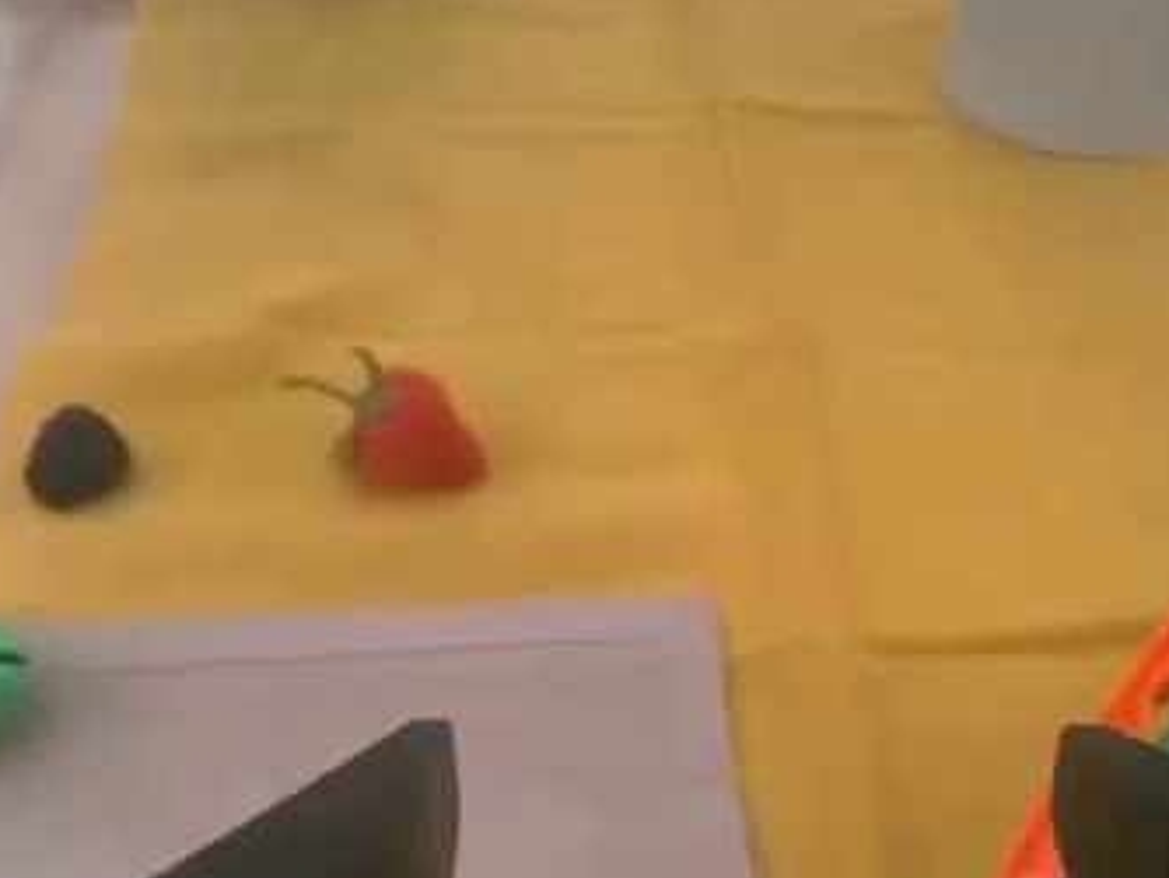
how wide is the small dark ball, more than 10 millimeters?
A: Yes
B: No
A
